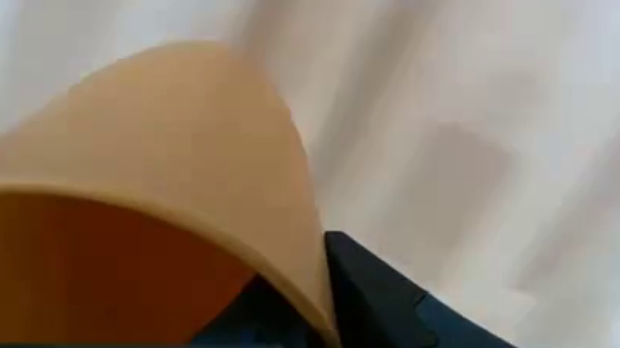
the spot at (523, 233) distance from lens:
23.1 centimetres.
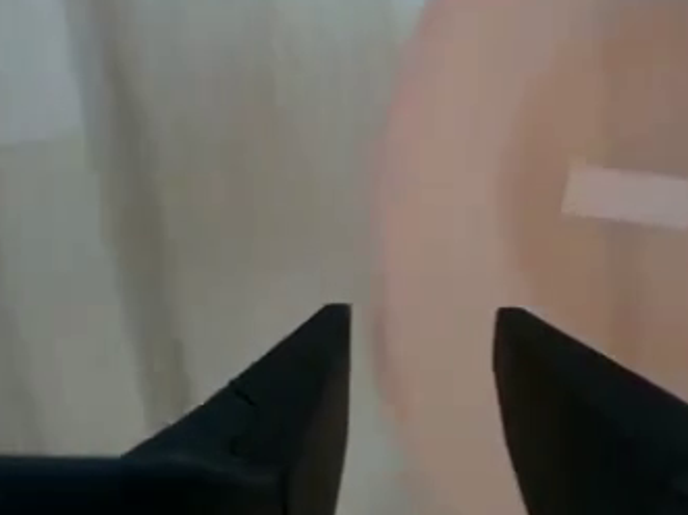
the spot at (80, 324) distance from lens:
18.5 centimetres.
